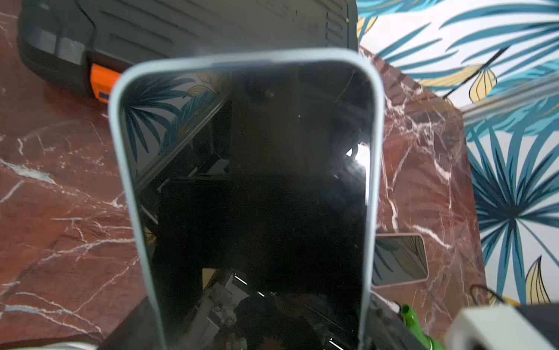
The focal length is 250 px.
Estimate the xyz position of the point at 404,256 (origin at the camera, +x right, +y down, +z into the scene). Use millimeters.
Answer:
(212, 128, 457)

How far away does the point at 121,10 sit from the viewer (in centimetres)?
20.3

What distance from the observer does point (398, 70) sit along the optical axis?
0.586 m

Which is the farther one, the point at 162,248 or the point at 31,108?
the point at 31,108

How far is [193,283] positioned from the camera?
0.082 m

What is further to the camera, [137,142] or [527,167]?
[527,167]

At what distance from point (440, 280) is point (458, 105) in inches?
18.71

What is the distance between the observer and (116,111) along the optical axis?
0.064m

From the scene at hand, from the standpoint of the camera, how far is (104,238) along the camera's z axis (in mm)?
234

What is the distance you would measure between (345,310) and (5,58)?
34.0 centimetres

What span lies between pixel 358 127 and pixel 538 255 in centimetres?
76.4

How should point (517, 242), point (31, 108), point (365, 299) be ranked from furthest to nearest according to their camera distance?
point (517, 242), point (31, 108), point (365, 299)

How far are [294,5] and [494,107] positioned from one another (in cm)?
65.5

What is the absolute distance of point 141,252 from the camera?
7.7 centimetres

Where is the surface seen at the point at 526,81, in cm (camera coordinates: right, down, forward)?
(58.5, -21.0, 63.8)

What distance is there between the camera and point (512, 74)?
0.617m

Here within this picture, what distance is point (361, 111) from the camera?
7.1 centimetres

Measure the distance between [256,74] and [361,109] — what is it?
30mm

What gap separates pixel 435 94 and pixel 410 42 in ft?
0.580

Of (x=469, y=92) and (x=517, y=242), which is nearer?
(x=517, y=242)

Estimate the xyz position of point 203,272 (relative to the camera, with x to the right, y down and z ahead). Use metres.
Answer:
(-0.025, 0.030, 0.082)

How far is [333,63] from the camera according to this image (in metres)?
0.067

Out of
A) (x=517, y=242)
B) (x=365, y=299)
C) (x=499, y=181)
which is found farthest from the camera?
(x=499, y=181)
